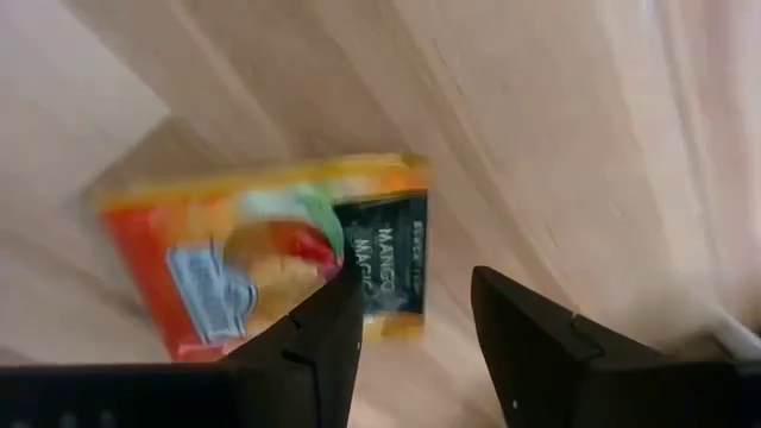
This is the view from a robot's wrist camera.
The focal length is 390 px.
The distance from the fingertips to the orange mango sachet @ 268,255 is 44 millimetres.
